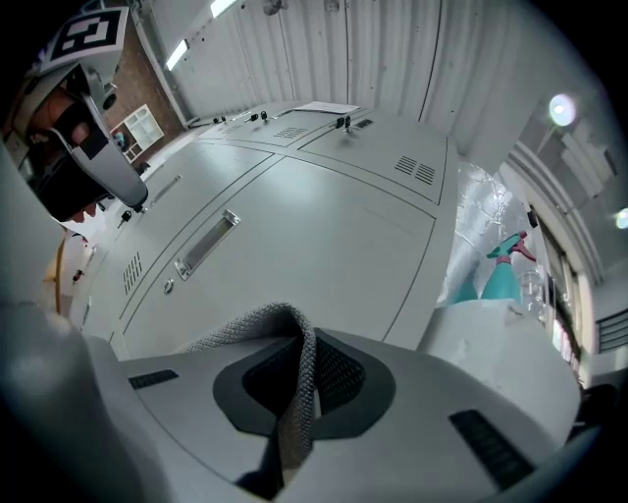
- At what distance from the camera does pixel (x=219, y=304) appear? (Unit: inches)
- 5.3 in.
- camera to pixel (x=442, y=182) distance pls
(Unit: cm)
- 19.5 cm.
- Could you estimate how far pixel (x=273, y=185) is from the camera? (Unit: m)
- 0.207 m.
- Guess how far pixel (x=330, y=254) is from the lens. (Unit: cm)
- 15.0 cm.
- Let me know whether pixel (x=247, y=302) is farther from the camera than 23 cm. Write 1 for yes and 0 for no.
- 0
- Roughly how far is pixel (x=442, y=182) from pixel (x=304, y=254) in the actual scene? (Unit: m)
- 0.268 m.
